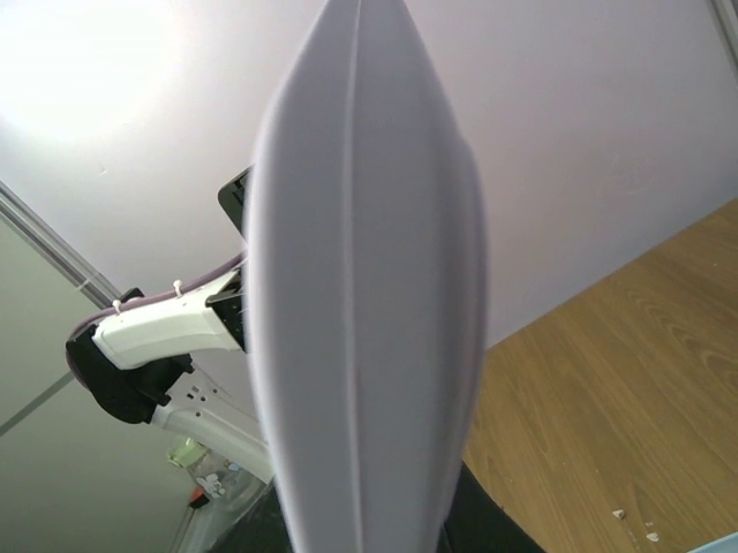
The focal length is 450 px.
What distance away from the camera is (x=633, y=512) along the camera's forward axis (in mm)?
422

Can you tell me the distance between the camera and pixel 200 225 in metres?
0.739

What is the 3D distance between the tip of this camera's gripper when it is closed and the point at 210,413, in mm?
460

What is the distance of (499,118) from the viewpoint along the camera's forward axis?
2.200ft

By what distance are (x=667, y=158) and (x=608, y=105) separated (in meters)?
0.132

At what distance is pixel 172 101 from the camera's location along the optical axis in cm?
66.4

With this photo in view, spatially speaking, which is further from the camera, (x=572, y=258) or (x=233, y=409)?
(x=572, y=258)

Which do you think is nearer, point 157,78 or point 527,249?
point 157,78

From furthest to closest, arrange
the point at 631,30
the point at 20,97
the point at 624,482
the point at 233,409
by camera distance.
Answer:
the point at 20,97 > the point at 631,30 > the point at 233,409 > the point at 624,482

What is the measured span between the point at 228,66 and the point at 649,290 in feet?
2.219

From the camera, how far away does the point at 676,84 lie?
2.136 ft

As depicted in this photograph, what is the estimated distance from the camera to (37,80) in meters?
0.655

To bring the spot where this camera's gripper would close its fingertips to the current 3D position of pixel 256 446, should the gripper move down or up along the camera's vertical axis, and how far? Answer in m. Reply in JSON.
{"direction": "down", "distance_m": 0.157}

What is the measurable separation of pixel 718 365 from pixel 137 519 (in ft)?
3.829

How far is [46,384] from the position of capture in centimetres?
90.6

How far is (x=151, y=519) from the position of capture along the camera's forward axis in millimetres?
1033

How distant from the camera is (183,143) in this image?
0.688 m

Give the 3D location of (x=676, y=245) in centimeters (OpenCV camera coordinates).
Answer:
(45.2, -4.8, 66.0)

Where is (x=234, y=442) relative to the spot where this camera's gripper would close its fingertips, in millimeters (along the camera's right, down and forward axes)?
(-153, 151, 407)

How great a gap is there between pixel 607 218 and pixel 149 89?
73.6cm

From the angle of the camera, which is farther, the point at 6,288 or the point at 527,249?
the point at 6,288

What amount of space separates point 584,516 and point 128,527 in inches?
41.04

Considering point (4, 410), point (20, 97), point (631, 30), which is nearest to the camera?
point (631, 30)

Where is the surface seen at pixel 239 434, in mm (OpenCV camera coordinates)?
(-148, 176, 505)

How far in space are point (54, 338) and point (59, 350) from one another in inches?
1.13

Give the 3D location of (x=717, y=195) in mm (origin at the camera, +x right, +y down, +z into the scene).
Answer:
(554, -133, 713)

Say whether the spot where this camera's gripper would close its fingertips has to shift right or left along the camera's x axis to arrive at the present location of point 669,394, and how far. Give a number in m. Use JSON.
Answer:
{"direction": "right", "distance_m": 0.327}
